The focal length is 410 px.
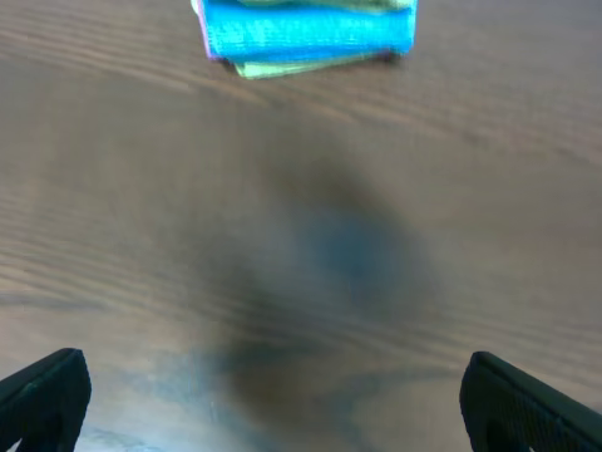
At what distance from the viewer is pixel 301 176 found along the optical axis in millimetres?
308

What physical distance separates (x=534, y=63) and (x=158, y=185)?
0.355 metres

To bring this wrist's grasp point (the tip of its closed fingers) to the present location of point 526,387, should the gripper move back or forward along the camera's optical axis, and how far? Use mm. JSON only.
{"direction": "back", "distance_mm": 18}

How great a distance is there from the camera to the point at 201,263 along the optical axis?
0.890 ft

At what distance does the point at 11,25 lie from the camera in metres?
0.326

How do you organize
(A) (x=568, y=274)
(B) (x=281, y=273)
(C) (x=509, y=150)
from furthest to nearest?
(C) (x=509, y=150) > (A) (x=568, y=274) > (B) (x=281, y=273)

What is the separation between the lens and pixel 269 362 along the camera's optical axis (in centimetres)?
25.3

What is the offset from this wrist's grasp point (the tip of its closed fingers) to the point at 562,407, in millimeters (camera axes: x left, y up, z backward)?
(-51, 4, 25)

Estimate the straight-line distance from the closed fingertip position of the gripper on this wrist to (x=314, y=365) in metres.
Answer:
0.171

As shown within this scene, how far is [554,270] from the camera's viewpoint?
30.7cm

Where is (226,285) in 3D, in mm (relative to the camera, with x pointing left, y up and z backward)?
(50, -40, -268)

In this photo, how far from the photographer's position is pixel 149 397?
23.5 centimetres

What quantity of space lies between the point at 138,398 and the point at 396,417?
15.6 cm

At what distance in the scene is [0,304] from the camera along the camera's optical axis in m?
0.242

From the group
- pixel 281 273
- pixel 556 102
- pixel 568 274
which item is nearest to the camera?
pixel 281 273

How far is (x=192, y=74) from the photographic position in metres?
0.331

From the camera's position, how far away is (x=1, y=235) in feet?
0.845

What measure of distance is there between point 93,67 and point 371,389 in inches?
12.69

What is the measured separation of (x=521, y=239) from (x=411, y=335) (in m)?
0.117

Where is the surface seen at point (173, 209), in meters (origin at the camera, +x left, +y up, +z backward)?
(0.091, 0.012, -0.283)

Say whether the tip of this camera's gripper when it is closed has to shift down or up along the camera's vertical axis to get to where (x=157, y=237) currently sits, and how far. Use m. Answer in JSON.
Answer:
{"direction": "up", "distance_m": 0.026}

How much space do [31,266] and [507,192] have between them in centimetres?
34.9

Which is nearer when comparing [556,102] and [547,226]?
[547,226]

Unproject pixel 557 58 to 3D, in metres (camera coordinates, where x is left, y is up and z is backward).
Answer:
(-0.238, 0.156, -0.396)

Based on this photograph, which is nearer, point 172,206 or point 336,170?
point 172,206

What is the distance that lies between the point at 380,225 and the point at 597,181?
19.0 cm

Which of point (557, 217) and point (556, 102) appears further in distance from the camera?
point (556, 102)
